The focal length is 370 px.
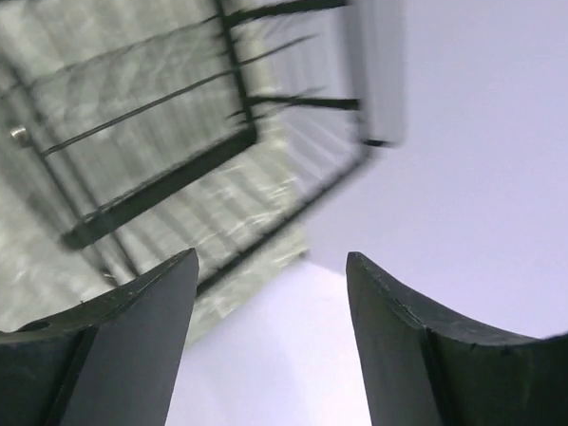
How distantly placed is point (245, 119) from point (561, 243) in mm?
437

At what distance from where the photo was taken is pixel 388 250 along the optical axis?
0.61 metres

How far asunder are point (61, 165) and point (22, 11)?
15.1 cm

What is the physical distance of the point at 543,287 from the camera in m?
0.45

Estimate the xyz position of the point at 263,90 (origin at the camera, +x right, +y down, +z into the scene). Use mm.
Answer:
(-32, -192, 584)

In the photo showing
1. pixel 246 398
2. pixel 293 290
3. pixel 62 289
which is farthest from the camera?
pixel 293 290

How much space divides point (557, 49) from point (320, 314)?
0.49 metres

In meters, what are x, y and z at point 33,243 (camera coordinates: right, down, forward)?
(-0.277, 0.034, 0.410)

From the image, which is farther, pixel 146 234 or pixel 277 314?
pixel 277 314

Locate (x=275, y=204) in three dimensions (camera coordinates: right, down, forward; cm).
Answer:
(-1.5, -1.5, 67.4)

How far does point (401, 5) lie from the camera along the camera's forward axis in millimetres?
397

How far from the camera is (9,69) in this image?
35.6 centimetres

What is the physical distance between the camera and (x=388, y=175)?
52.9 centimetres

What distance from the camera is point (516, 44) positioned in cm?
34.4

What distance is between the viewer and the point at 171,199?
1.706ft

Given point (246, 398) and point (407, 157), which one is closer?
point (407, 157)

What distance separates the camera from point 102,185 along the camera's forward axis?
0.45 meters

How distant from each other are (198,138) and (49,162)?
189mm

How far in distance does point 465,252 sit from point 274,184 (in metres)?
0.32

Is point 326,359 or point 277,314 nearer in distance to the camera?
point 326,359

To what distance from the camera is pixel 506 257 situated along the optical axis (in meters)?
0.46

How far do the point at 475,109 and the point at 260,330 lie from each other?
0.47m

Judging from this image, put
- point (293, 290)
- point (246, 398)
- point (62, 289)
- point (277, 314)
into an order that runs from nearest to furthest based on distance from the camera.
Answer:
point (62, 289), point (246, 398), point (277, 314), point (293, 290)
